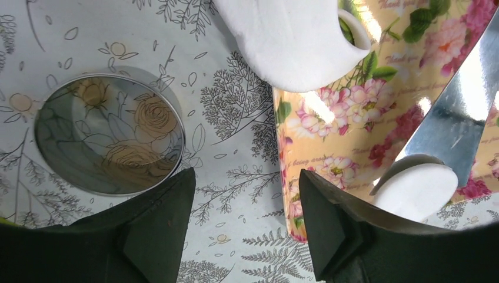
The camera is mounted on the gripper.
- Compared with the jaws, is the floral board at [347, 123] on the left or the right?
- right
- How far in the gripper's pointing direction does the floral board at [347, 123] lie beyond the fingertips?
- about 5.1 centimeters
